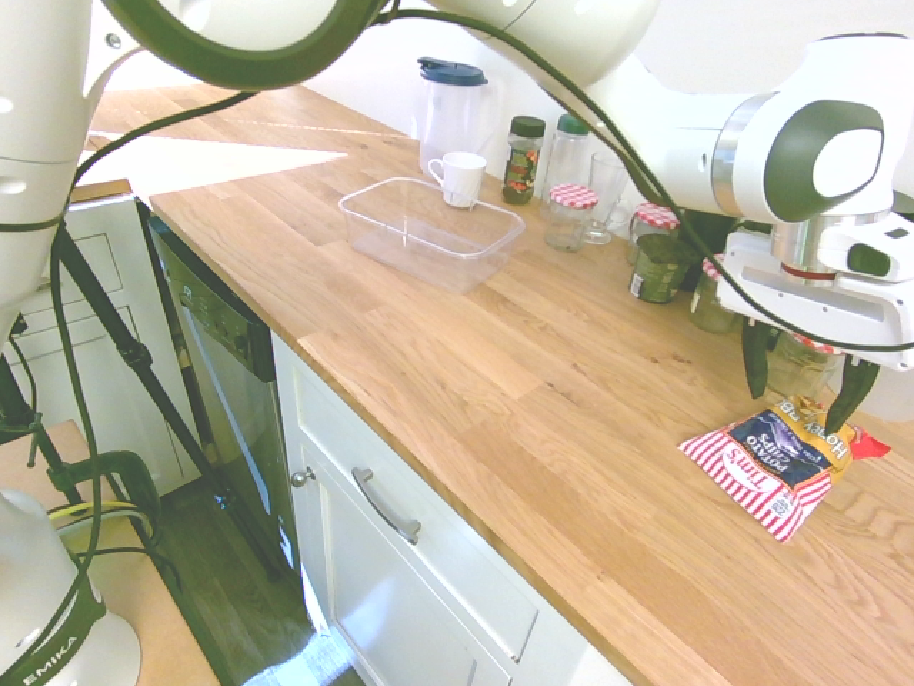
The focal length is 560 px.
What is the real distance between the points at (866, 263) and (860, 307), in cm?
4.9
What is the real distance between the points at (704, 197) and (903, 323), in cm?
18.4
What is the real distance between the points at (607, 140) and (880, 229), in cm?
23.1
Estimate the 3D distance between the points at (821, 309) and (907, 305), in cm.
7.5
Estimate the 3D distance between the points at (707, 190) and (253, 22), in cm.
37.1
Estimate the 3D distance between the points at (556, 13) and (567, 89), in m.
0.082
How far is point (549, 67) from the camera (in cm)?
31.6
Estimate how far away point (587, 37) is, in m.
0.288
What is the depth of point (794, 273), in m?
0.504
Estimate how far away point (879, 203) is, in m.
0.445
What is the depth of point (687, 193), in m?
0.465
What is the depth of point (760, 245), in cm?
55.2
